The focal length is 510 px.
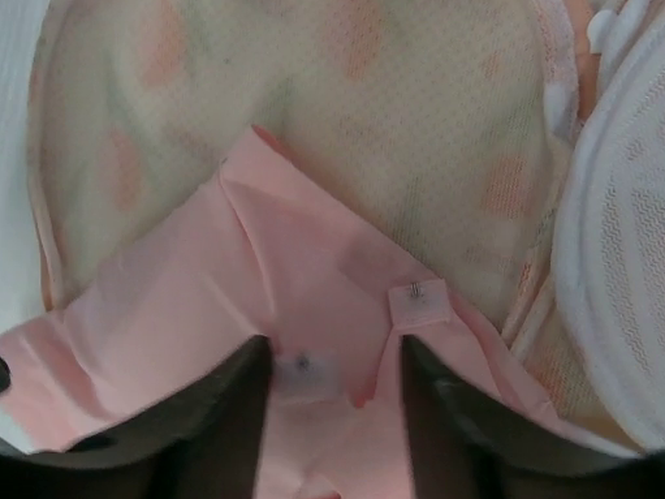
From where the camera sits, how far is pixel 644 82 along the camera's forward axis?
113 millimetres

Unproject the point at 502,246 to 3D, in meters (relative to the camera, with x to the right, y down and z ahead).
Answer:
(0.050, -0.001, 0.148)

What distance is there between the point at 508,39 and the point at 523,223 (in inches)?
2.04

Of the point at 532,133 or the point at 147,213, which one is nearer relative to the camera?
the point at 532,133

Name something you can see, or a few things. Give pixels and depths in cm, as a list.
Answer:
- bag (359, 89): 16.1 cm
- bra (165, 312): 16.2 cm

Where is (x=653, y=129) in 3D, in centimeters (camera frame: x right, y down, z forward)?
(7.3, -2.7, 11.5)

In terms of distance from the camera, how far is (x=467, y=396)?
95mm

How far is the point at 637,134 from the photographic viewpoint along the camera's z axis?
0.115m

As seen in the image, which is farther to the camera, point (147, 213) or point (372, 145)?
point (147, 213)

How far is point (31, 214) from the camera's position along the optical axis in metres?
0.211

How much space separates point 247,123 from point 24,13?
0.098 metres

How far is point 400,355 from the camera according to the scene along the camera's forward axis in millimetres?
145

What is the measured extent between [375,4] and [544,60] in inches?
2.06

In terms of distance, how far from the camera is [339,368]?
0.494 ft

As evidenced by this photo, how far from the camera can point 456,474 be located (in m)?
0.077

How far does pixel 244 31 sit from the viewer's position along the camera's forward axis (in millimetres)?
170

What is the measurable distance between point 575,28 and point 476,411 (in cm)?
10.8

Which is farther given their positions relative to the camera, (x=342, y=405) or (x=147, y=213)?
(x=147, y=213)
